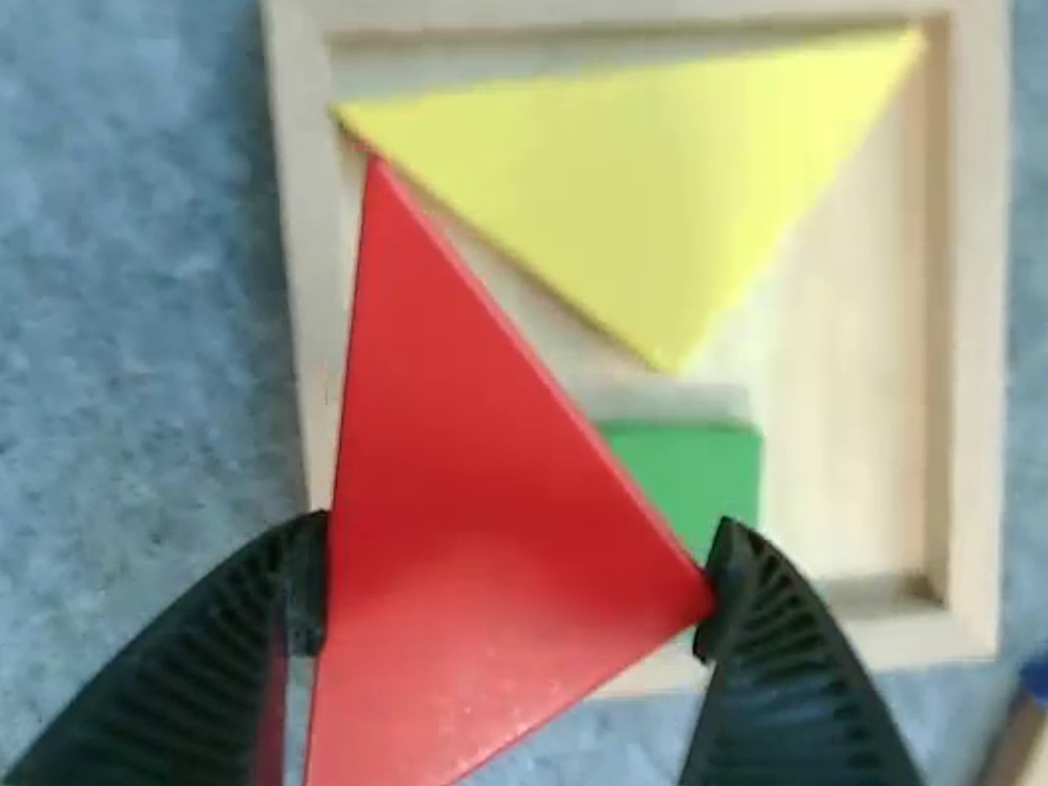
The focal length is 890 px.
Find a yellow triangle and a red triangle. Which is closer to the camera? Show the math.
Yellow triangle: at (646, 185), depth ≈ 14.6 cm
Red triangle: at (505, 570), depth ≈ 10.8 cm
Compare the depths: 10.8 < 14.6
Answer: red triangle
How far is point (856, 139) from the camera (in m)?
0.156
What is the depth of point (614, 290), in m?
0.147
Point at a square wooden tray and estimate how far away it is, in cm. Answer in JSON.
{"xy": [862, 358], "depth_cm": 16.1}
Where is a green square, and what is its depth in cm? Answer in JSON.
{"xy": [697, 471], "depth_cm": 15.1}
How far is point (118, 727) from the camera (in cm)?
8.2
